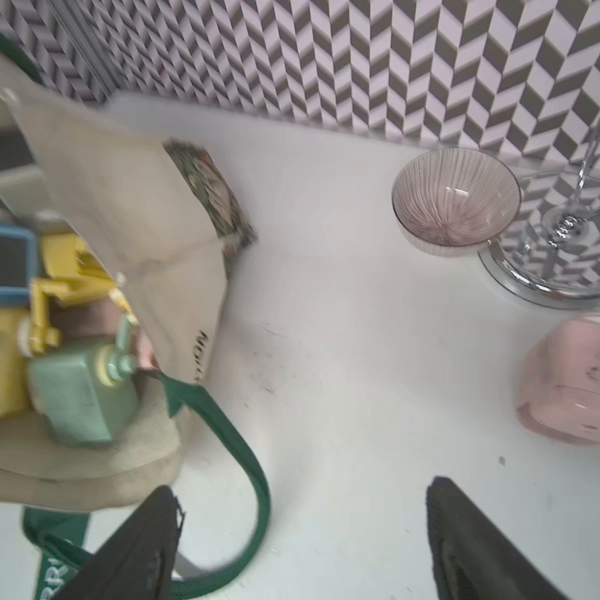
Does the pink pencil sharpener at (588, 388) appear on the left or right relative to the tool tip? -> Should be right.
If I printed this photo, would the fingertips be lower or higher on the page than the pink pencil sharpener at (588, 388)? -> The fingertips are lower in the photo.
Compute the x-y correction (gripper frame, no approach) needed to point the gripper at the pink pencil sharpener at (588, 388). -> You'd move 0.207 m to the right and 0.055 m down.
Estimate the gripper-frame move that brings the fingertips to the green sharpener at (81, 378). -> In gripper coordinates, the offset from the fingertips to the green sharpener at (81, 378) is 0.165 m to the left, 0.095 m down and 0.172 m forward.
